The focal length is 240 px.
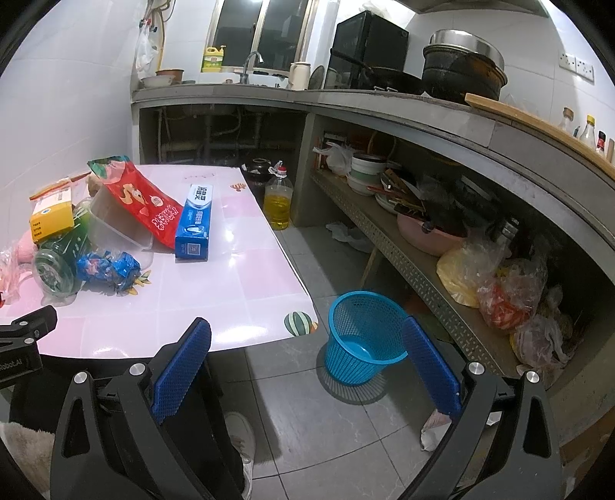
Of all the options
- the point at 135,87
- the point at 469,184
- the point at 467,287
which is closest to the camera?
the point at 467,287

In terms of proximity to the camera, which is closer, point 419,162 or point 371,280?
point 371,280

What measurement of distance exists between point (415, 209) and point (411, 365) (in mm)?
546

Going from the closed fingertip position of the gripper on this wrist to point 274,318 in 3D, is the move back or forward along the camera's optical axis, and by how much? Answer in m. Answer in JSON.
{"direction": "forward", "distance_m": 0.111}

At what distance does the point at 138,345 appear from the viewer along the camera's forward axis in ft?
0.565

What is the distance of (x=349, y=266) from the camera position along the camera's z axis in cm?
115.0

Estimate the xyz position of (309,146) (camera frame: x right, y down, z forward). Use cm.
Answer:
(2.6, -54.4, 110.9)

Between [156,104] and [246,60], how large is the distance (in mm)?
862

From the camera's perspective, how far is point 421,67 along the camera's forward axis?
892 millimetres

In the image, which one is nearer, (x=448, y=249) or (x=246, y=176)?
(x=448, y=249)

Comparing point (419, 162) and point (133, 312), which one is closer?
point (133, 312)

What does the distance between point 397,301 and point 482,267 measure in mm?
566

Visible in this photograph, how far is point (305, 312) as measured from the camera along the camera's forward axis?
0.837 feet

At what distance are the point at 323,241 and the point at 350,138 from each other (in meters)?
0.587

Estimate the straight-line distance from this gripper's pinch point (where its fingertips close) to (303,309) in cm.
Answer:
13.1

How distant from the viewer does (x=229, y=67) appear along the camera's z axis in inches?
51.74

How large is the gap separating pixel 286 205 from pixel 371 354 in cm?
87.0

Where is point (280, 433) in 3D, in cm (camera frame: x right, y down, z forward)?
(-6.5, 47.5, 49.2)

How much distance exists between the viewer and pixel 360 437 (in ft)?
1.642

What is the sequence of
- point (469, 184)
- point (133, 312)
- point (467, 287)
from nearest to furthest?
point (133, 312) → point (467, 287) → point (469, 184)

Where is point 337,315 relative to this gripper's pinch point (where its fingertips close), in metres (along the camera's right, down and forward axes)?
(0.095, 0.145, 0.546)

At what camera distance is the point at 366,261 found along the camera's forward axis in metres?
1.204

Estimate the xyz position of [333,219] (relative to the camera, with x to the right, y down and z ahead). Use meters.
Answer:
(0.177, -0.212, 1.429)

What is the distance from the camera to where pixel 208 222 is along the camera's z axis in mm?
313

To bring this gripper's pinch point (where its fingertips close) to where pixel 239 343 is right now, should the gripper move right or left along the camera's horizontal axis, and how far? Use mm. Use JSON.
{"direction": "left", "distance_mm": 63}

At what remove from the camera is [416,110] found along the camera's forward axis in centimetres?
41.3

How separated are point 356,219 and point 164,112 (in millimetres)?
1506
